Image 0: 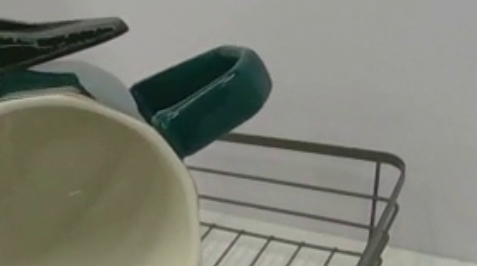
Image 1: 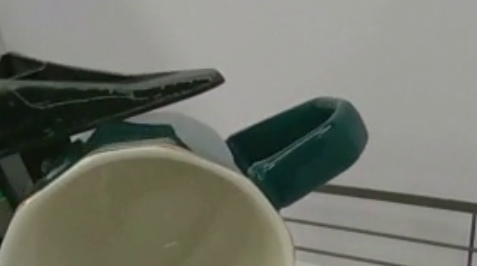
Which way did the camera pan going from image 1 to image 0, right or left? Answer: Right.
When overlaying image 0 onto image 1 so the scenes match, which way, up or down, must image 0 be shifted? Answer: Down.
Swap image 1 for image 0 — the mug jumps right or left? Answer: Left.
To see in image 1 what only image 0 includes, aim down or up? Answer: Down.
